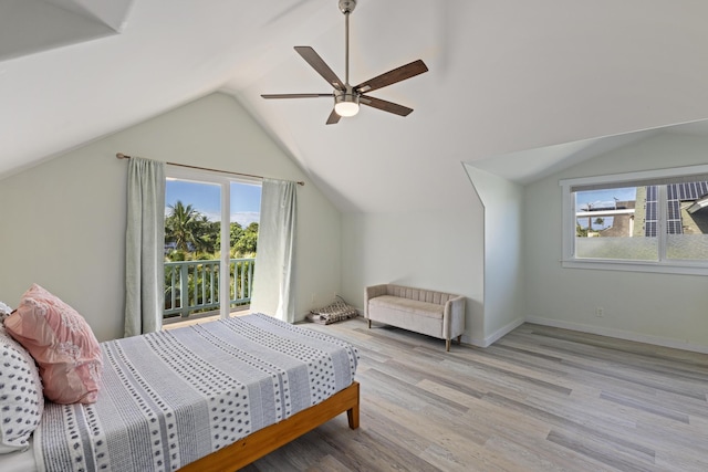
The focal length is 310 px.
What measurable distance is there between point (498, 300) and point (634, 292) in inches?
66.9

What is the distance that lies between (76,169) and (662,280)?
6552mm

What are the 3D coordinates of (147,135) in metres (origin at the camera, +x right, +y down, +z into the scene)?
(-2.21, -1.08, 3.36)

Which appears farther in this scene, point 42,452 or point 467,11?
point 467,11

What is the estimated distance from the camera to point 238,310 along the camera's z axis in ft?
16.0

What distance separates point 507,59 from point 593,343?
11.7 feet

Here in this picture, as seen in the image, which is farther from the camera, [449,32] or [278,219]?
[278,219]

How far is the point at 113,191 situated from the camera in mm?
3182

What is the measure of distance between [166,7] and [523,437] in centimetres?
315

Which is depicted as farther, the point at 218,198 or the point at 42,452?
the point at 218,198

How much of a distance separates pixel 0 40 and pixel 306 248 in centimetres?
402

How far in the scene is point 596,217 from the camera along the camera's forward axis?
4406mm

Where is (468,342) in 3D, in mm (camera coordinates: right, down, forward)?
(1420, 1317, 3885)

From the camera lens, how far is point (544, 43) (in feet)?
7.18

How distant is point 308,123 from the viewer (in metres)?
3.81

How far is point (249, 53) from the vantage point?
2.60m

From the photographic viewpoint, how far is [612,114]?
240cm

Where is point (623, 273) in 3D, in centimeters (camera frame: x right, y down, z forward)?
(351, 49, 408)

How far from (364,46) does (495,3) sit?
103 cm

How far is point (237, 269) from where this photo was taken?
16.1 feet

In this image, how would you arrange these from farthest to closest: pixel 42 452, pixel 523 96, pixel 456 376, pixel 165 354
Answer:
pixel 456 376 → pixel 523 96 → pixel 165 354 → pixel 42 452

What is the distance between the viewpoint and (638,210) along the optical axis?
4.09m

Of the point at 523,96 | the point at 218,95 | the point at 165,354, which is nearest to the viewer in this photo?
the point at 165,354
